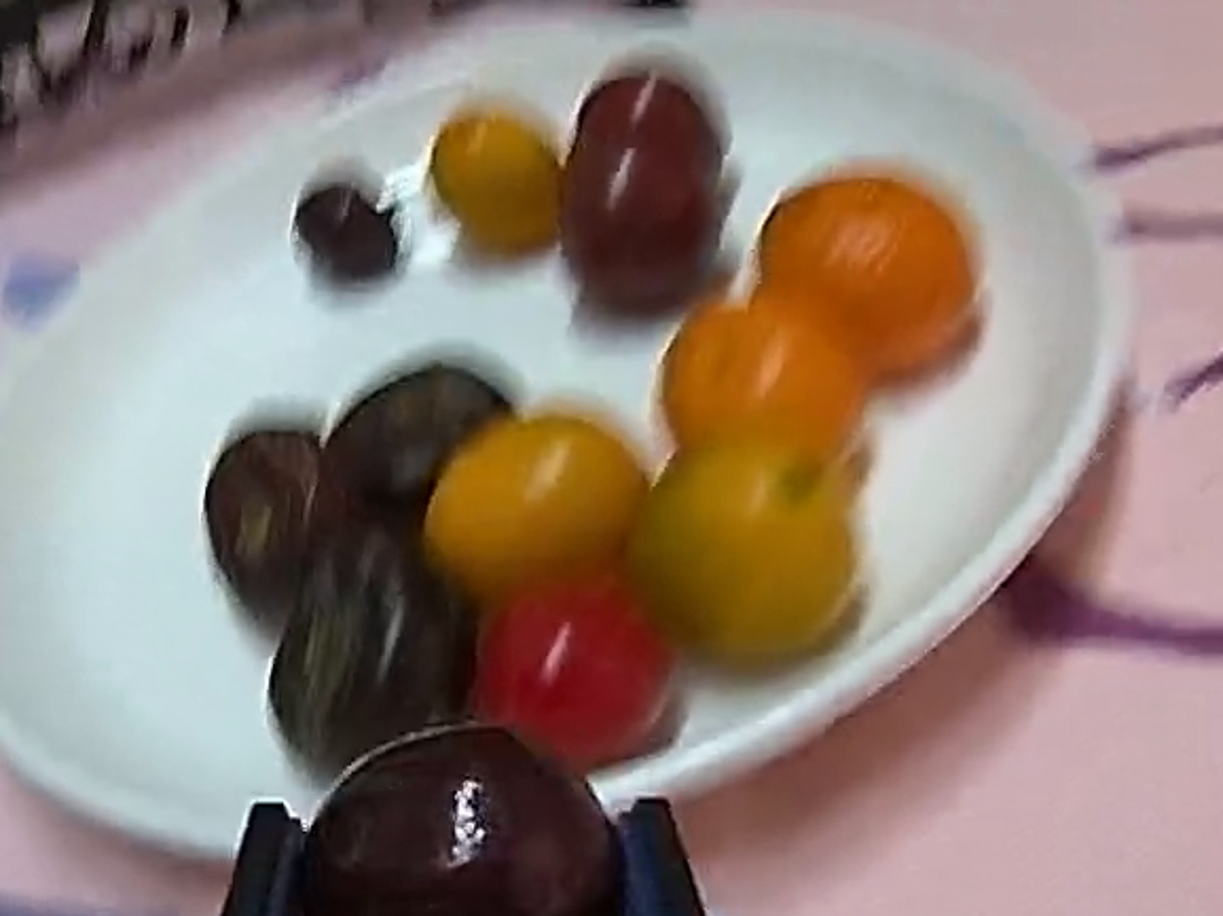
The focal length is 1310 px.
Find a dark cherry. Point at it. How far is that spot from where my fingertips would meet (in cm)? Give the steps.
Where the fingertips would meet: pixel (478, 873), depth: about 12.9 cm
Dark cherry: pixel (462, 870), depth: about 11.3 cm
Ahead = object depth - fingertip depth = 11.3 - 12.9 = -1.6 cm
Right of the fingertips: about -0.2 cm
Down from the fingertips: about -0.5 cm
Total distance = sqrt(ahead^2 + right^2 + down^2) = sqrt((-1.6)^2 + (-0.2)^2 + (-0.5)^2) = 1.7 cm
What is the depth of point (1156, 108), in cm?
29.2
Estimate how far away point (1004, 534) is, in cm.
17.6
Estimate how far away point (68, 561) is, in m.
0.29
